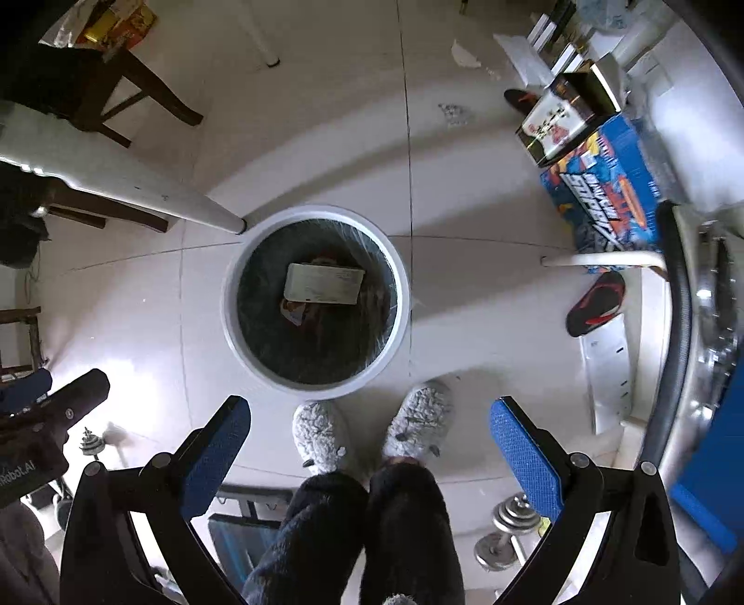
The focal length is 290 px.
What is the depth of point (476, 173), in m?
0.564
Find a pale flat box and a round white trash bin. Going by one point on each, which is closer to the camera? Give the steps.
Pale flat box: pixel (324, 284), depth ≈ 49.3 cm
Round white trash bin: pixel (403, 297), depth ≈ 32.1 cm
Comparison: 32.1 < 49.3
Answer: round white trash bin
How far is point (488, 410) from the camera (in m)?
0.597
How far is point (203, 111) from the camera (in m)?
0.597
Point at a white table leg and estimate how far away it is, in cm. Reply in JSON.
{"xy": [218, 216], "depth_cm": 48.2}
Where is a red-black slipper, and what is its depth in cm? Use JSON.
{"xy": [595, 302], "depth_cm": 54.8}
